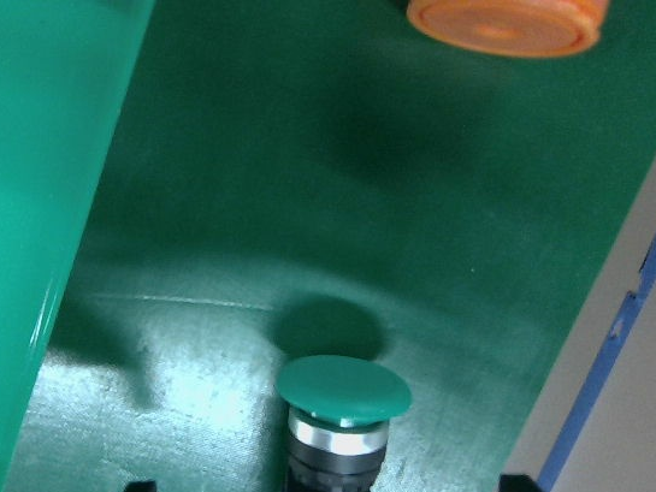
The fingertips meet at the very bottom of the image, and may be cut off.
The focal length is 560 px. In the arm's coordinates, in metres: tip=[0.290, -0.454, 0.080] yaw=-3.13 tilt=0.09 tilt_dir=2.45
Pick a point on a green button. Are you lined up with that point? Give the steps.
Green button: pixel (343, 391)
Spot straight below the gripper: (324, 490)
Error right in the image: about 0.005 m
Error up in the image: about 0.029 m
Image right, in the arm's axes = (cos(yaw), sin(yaw)) = (cos(-3.13), sin(-3.13)) = (-1.000, -0.012)
Image up, in the arm's axes = (-sin(yaw), cos(yaw)) = (0.012, -1.000)
Move = error right * image right + error up * image up = 0.005 * (-1.000, -0.012) + 0.029 * (0.012, -1.000) = (-0.005, -0.029) m
Target = tip + move = (0.290, -0.454) + (-0.005, -0.029) = (0.285, -0.483) m
Distance to move = sqrt((-0.005)^2 + (-0.029)^2) = 0.029 m
Lined up (within 0.02 m)? 0.029 >= 0.02, so no
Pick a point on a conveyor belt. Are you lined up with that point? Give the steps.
Conveyor belt: pixel (255, 181)
Spot straight below the gripper: (324, 490)
Error right in the image: about -0.017 m
Error up in the image: about 0.088 m
Image right, in the arm's axes = (cos(yaw), sin(yaw)) = (cos(-3.13), sin(-3.13)) = (-1.000, -0.012)
Image up, in the arm's axes = (-sin(yaw), cos(yaw)) = (0.012, -1.000)
Move = error right * image right + error up * image up = -0.017 * (-1.000, -0.012) + 0.088 * (0.012, -1.000) = (0.018, -0.088) m
Target = tip + move = (0.290, -0.454) + (0.018, -0.088) = (0.308, -0.542) m
Distance to move = sqrt(0.018^2 + (-0.088)^2) = 0.090 m
Lined up (within 0.02 m)? 0.090 >= 0.02, so no
